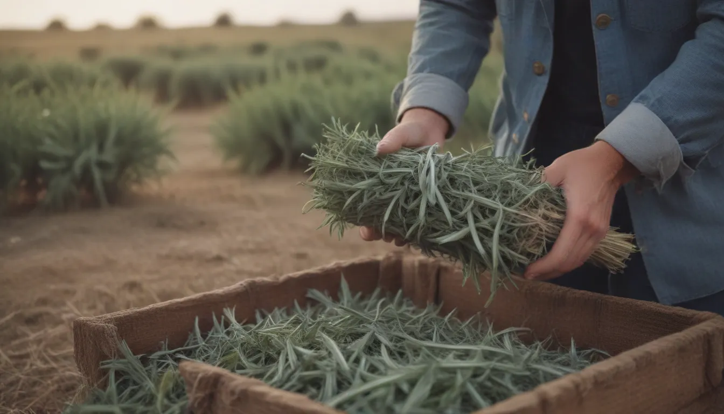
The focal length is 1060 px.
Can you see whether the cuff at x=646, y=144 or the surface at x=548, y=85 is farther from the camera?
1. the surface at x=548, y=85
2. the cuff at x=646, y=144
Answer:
1. the surface at x=548, y=85
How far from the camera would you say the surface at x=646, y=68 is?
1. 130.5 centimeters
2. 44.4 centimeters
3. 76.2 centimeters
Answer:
1. 130.5 centimeters
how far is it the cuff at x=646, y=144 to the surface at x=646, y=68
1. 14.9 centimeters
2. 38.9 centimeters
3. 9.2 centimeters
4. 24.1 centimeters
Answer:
1. 14.9 centimeters
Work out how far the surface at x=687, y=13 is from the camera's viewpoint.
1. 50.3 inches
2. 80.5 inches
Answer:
1. 50.3 inches
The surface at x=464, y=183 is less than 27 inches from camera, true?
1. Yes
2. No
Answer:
2. No
